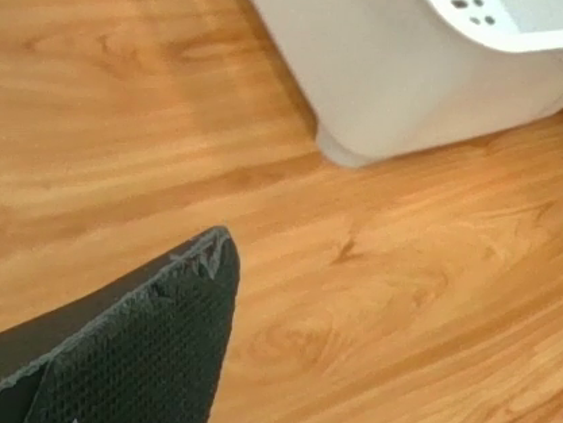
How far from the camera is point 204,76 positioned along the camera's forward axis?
22.22 inches

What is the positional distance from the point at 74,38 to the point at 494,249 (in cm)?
29.5

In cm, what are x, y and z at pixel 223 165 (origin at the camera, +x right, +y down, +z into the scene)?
(-3.1, -2.8, 53.6)

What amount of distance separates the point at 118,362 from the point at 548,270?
0.533 metres

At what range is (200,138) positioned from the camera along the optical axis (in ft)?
1.772

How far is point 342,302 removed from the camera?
0.522 meters

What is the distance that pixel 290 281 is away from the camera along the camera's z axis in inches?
20.34

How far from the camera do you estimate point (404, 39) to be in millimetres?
455

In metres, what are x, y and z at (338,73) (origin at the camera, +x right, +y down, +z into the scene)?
(0.034, -0.081, 0.520)

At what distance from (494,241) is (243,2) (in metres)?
0.237

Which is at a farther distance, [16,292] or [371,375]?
[371,375]

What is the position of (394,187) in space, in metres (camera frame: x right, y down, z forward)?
(0.076, -0.016, 0.584)

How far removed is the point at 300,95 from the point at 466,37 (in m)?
0.186

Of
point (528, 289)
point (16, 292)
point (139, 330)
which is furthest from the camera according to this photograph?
point (528, 289)

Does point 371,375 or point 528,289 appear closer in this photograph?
point 371,375

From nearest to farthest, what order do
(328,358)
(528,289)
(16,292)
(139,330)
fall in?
(139,330), (16,292), (328,358), (528,289)

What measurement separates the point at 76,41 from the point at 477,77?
0.768ft

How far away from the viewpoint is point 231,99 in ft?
1.849

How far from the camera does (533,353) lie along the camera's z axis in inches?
22.08

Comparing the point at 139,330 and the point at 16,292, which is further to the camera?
the point at 16,292

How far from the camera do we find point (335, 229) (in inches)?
21.50

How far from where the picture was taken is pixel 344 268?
535 millimetres

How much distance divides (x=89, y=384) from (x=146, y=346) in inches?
0.58
